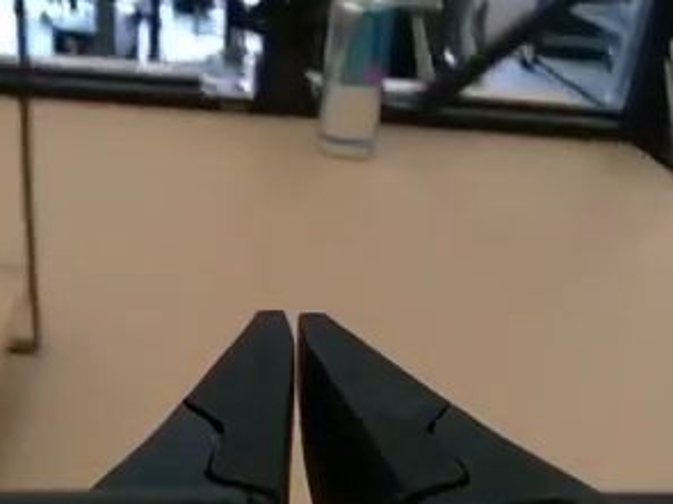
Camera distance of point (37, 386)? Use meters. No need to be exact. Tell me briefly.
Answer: Roughly 0.36m from the viewpoint.
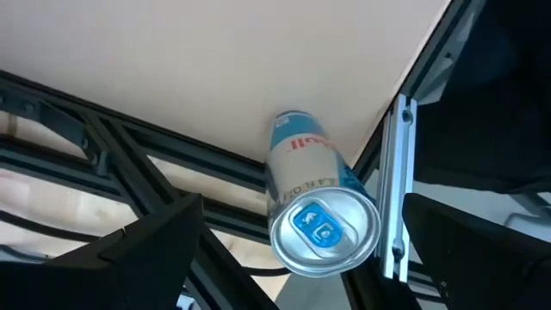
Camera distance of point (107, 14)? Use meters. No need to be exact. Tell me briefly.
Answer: Roughly 0.20m from the viewpoint.
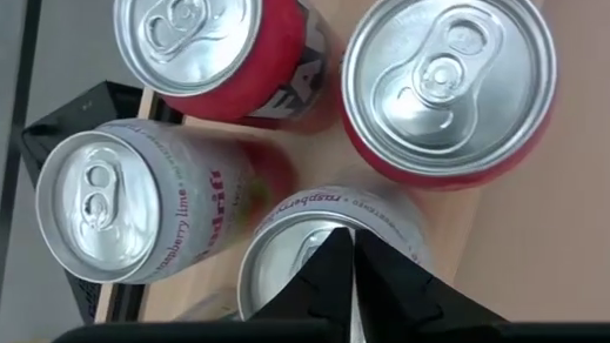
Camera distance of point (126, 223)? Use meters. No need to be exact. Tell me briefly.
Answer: Roughly 0.13m from the viewpoint.
